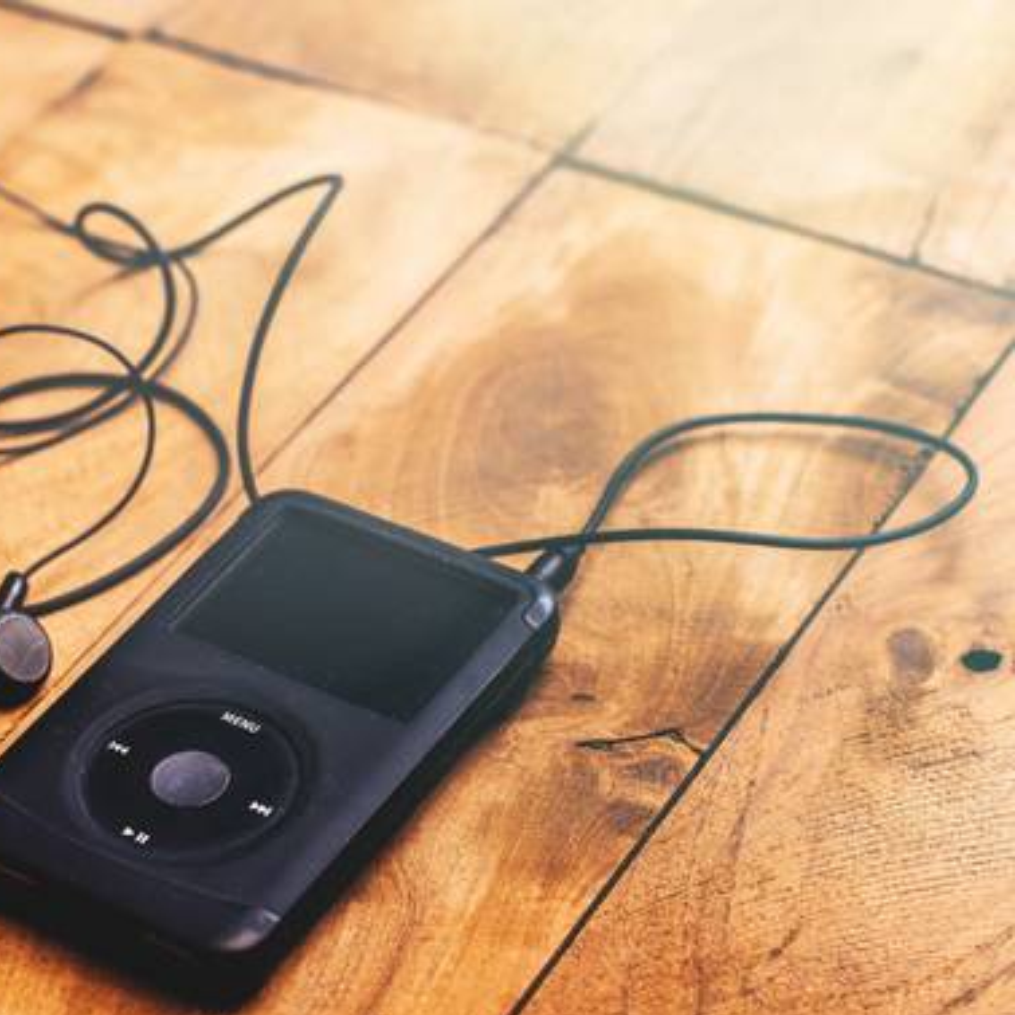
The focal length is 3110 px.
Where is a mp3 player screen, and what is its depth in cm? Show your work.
Location: (347, 613)
Opposite edges: (202, 594), (487, 635)
Apparent size = √((487 - 202)² + (635 - 594)²) = 288 px
Physical size ≈ 5.1 cm
Depth = focal length · physical size / apparent size = 3110 · 5.1 / 288 = 55.1 cm
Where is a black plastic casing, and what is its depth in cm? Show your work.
Location: (280, 863)
Opposite edges: (12, 900), (554, 605)
Apparent size = √((554 - 12)² + (900 - 605)²) = 617 px
Physical size ≈ 10.3 cm
Depth = focal length · physical size / apparent size = 3110 · 10.3 / 617 = 51.9 cm
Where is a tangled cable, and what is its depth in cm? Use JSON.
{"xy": [57, 422], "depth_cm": 62.6}
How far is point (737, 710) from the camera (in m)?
0.552
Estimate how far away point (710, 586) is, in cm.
57.6
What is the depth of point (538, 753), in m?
0.546
